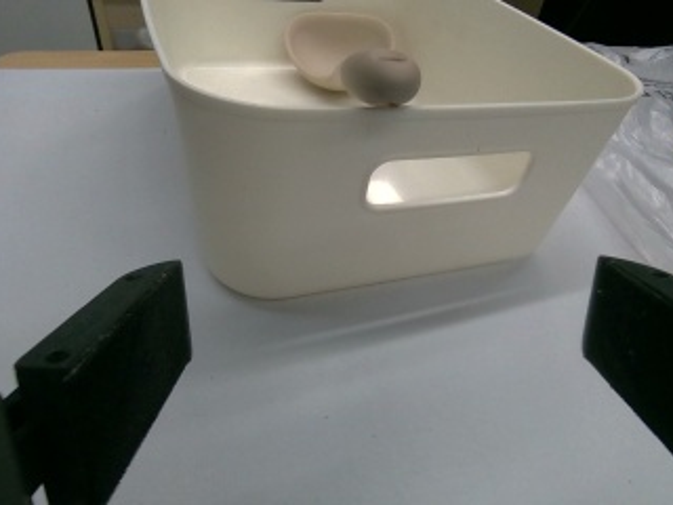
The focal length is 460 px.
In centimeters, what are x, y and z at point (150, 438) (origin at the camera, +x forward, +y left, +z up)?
(15.7, 6.4, -6.4)

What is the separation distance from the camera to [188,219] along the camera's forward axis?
241mm

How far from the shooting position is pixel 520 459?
166 mm

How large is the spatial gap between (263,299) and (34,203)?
0.450 ft

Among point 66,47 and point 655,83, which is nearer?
point 655,83

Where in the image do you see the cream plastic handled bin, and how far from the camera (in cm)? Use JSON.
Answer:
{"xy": [364, 198], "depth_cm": 17.1}

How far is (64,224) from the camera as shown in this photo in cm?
22.9

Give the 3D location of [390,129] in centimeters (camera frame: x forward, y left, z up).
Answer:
(14.9, -1.8, 4.0)

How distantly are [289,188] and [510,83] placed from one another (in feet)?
0.603

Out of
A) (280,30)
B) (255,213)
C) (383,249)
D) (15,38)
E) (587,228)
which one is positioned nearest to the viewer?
(255,213)

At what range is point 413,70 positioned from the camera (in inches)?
5.08

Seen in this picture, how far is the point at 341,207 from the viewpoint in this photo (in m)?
0.170

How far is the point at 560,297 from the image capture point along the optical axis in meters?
0.230

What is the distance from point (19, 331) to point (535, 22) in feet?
0.966

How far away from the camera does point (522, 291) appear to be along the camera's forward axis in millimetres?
230

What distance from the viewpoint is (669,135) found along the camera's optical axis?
0.374 meters

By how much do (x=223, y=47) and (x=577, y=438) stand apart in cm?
35.6
